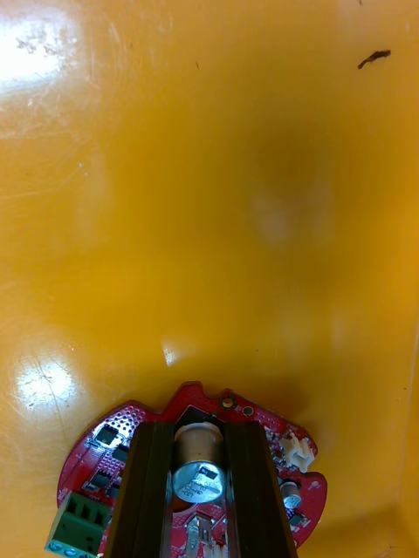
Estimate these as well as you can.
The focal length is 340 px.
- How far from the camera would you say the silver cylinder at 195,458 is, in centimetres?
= 9.0
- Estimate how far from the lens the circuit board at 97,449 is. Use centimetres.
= 10.5
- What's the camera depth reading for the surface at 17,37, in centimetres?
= 6.5
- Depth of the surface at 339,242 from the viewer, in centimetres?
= 9.4
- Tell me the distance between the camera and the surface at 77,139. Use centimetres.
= 7.4
